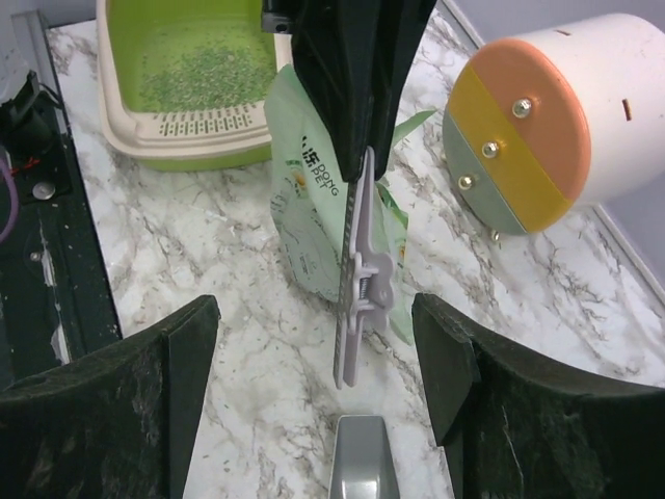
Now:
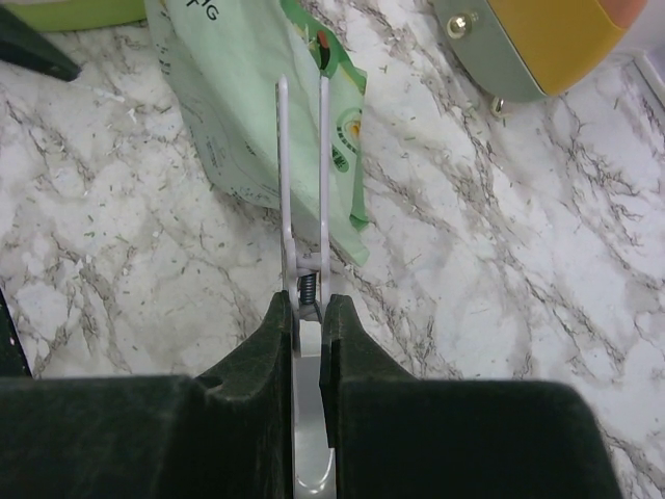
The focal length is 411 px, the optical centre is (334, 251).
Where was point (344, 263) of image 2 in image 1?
[386, 346]
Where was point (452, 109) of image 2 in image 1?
[462, 235]
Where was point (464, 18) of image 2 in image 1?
[470, 177]
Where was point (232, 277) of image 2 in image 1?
[302, 353]
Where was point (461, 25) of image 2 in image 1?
[468, 182]
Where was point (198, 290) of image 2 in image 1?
[276, 362]
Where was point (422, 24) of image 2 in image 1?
[439, 175]
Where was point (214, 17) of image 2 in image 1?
[335, 194]
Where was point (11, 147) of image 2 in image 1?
[144, 250]
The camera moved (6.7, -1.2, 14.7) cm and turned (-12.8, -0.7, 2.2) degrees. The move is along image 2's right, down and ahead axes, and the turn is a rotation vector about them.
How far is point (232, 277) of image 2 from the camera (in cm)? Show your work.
Match in image 1: (302, 353)
Lens distortion: small
Without the rotation = (302, 353) rotated by (12.8, 0.7, -2.2) degrees = (310, 260)
Disparity in x = 310 - 232 = 78 px
Pixels from centre = 310 - 334 = -24 px
Depth = (focal length * move right - pixels from centre * move ahead) / disparity = (411 * 6.7 - (-24) * 14.7) / 78 = (2753.7 - (-352.8)) / 78 = 3106.5 / 78 = 39.8 cm
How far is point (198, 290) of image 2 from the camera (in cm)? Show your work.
Match in image 1: (276, 362)
Lens distortion: small
Without the rotation = (276, 362) rotated by (12.8, 0.7, -2.2) degrees = (285, 269)
Disparity in x = 285 - 198 = 87 px
Pixels from centre = 285 - 334 = -49 px
Depth = (focal length * move right - pixels from centre * move ahead) / disparity = (411 * 6.7 - (-49) * 14.7) / 87 = (2753.7 - (-720.3)) / 87 = 3474 / 87 = 39.9 cm
